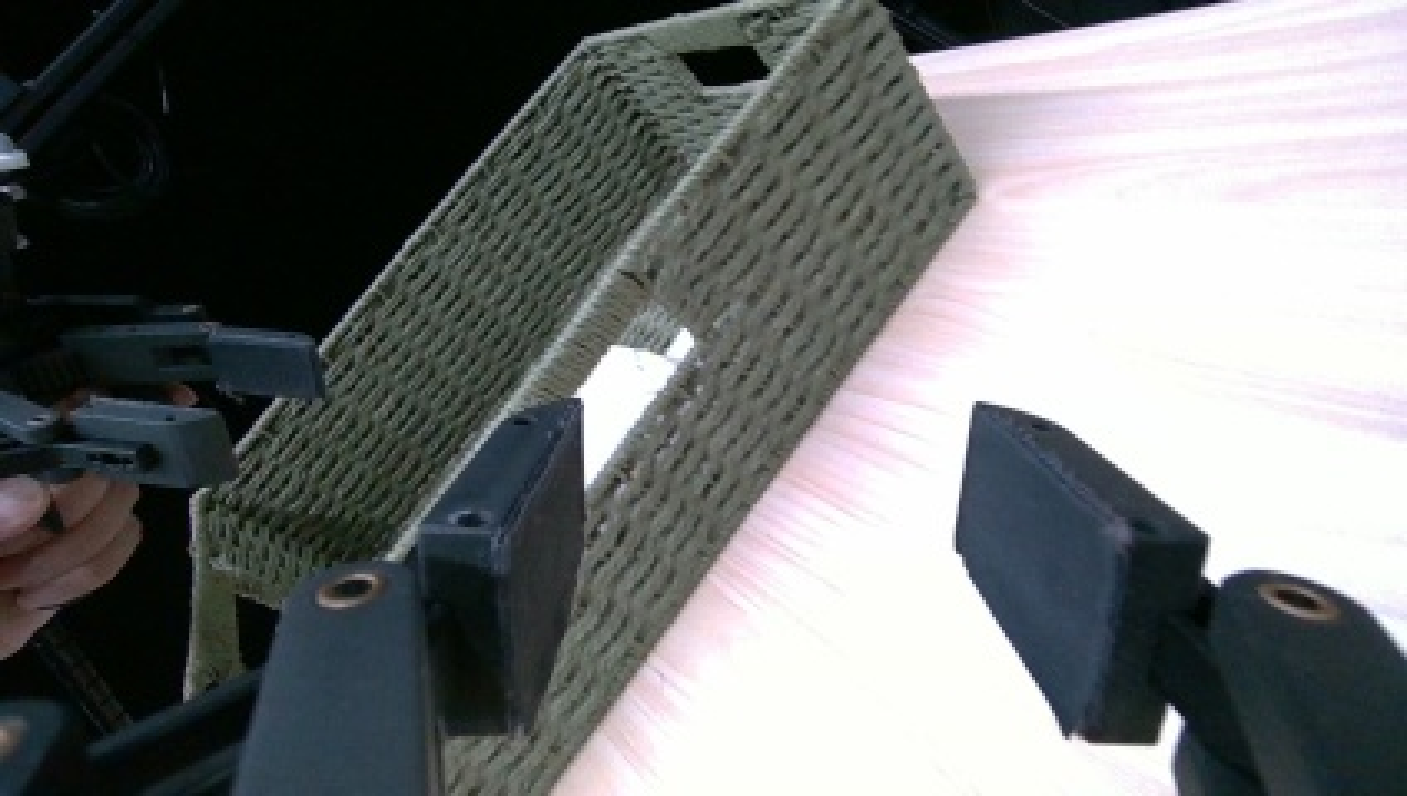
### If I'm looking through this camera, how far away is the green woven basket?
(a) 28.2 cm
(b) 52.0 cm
(a)

